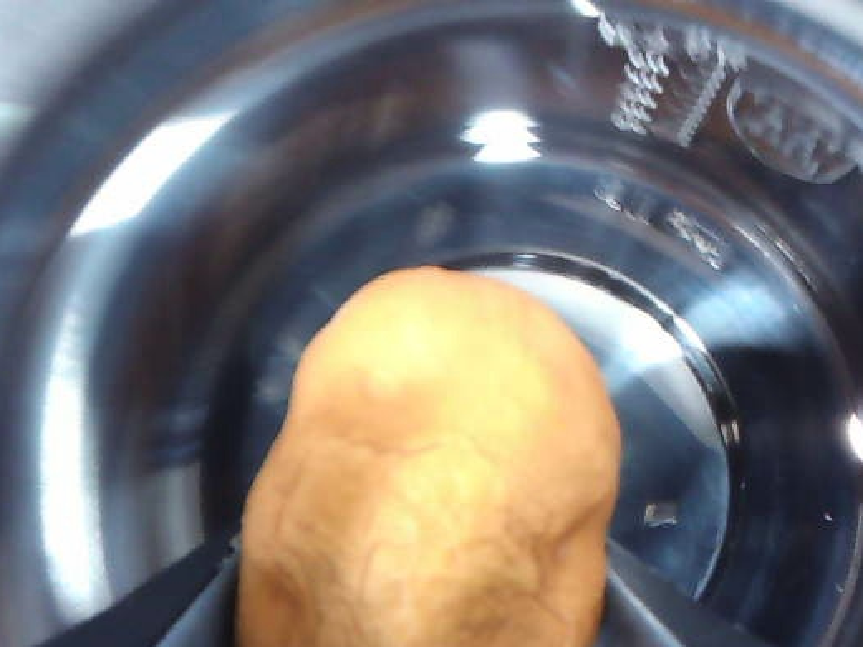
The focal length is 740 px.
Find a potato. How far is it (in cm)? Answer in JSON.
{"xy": [431, 530], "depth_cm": 9.0}
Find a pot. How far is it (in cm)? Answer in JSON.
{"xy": [77, 331], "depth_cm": 15.4}
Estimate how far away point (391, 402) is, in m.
0.096
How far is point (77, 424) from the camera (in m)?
0.160
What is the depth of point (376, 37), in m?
0.138
